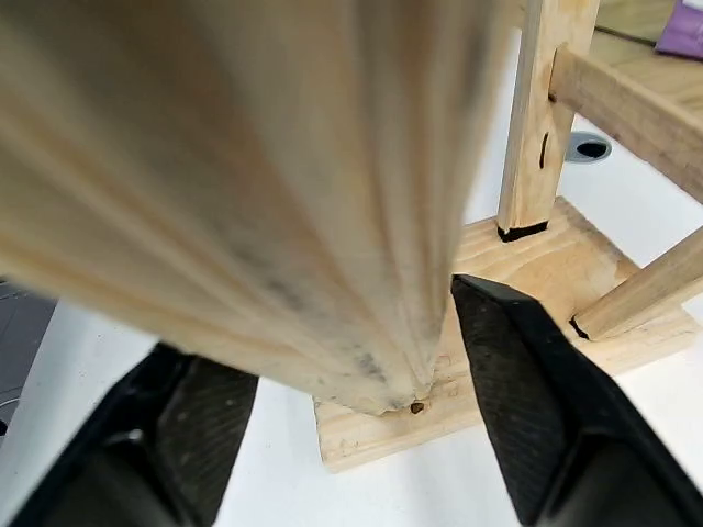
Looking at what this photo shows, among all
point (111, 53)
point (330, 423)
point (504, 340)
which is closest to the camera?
point (111, 53)

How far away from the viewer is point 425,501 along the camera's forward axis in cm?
18.8

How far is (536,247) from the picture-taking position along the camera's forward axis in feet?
0.890

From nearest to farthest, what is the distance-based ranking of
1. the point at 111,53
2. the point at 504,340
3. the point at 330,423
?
1. the point at 111,53
2. the point at 504,340
3. the point at 330,423

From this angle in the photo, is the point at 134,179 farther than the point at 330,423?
No

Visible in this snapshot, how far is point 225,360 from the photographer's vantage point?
0.068m

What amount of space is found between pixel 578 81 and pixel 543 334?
0.593 ft

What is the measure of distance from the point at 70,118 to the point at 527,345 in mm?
78

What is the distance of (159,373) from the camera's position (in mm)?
60

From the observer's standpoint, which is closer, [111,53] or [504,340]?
[111,53]

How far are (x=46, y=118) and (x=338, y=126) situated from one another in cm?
3.7

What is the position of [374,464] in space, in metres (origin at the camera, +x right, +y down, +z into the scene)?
(0.010, 0.115, 0.204)

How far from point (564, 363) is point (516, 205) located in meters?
0.222

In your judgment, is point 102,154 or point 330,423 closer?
point 102,154

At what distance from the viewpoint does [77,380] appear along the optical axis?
0.943 feet

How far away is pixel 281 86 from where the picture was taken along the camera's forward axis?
4.7cm

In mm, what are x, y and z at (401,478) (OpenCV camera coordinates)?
(26, 119, 198)

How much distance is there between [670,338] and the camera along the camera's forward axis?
219 mm

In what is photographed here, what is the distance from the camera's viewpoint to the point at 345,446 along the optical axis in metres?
0.205

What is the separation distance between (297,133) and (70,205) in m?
0.033

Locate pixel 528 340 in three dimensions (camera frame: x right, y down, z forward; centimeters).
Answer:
(3.2, 1.2, 6.3)

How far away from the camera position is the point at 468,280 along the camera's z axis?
0.283 ft

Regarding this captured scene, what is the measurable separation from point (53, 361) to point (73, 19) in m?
0.384
